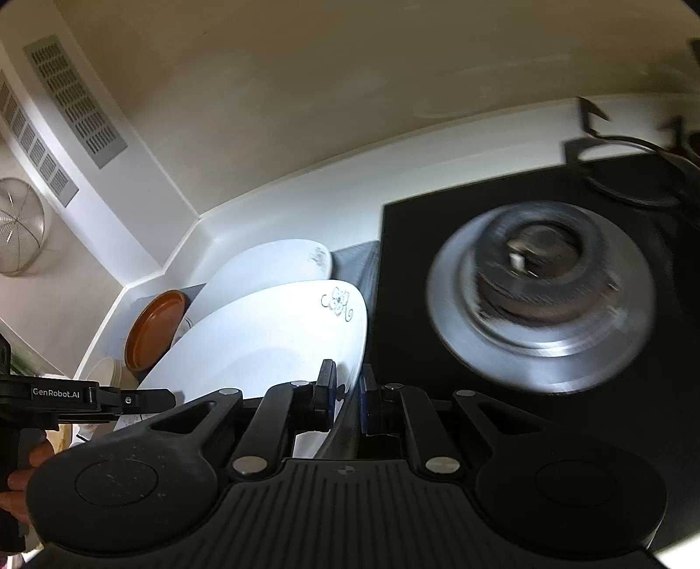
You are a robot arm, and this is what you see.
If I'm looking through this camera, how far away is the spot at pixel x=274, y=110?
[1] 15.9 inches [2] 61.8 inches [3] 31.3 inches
1
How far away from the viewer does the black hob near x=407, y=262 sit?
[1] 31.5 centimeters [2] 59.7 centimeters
1
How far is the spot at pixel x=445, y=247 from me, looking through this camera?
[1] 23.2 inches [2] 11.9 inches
2
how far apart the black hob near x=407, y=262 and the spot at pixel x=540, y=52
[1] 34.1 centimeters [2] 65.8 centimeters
1
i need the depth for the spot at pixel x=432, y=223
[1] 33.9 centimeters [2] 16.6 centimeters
1
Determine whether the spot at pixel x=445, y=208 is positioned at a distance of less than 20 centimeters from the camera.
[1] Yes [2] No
2
